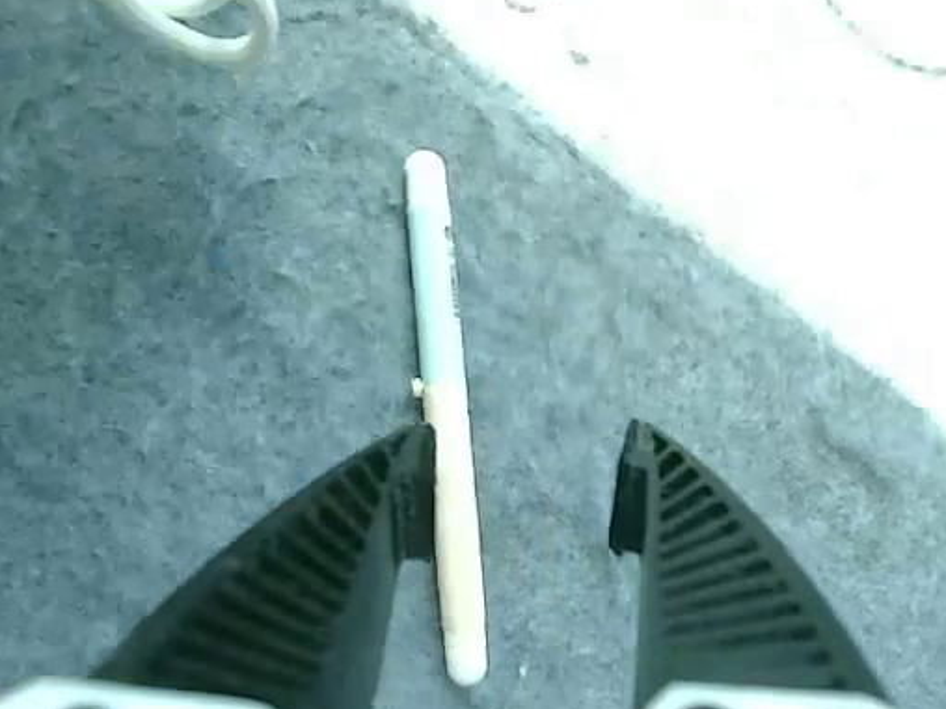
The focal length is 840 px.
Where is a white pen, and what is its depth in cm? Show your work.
Location: (442, 402)
Edge pixels: (417, 151), (467, 685)
Size in pixels = sqrt((467 - 417)^2 + (685 - 151)^2) = 536 px
Actual size ≈ 14.6 cm
Depth = focal length * actual size / size in pixels = 840 * 14.6 / 536 = 22.9 cm
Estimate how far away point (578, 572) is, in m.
0.23
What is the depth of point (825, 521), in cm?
24.4
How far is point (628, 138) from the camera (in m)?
0.24
